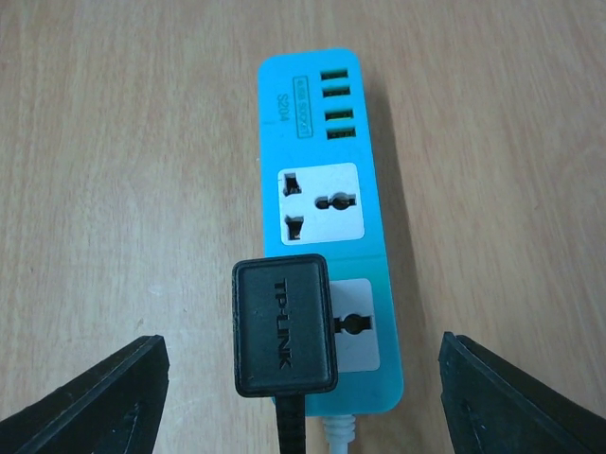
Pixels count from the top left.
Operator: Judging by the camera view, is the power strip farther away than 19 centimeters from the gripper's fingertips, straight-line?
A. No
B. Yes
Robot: A
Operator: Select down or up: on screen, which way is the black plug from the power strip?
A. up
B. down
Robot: B
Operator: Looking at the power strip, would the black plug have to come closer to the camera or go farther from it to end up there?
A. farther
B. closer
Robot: A
